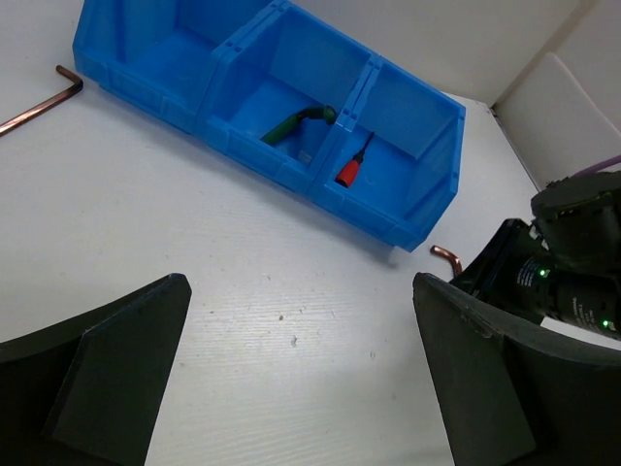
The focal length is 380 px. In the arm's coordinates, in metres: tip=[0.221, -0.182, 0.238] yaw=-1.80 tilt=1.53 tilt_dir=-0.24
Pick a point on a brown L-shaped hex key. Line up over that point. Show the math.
Brown L-shaped hex key: pixel (16, 121)
Where the gripper would land: (206, 407)
Offset right in the image ≈ -0.242 m
Offset up in the image ≈ 0.258 m
Image right, in the arm's axes = (cos(yaw), sin(yaw)) = (cos(-1.80), sin(-1.80)) = (-0.227, -0.974)
Image up, in the arm's axes = (-sin(yaw), cos(yaw)) = (0.974, -0.227)
Move = offset right × image right + offset up × image up = -0.242 × (-0.227, -0.974) + 0.258 × (0.974, -0.227) = (0.306, 0.177) m
New position = tip + move = (0.221, -0.182) + (0.306, 0.177) = (0.527, -0.005) m
Length of the move = √(0.306² + 0.177²) = 0.354 m
Lined up already (within 0.02 m)? 0.354 ≥ 0.02, so no
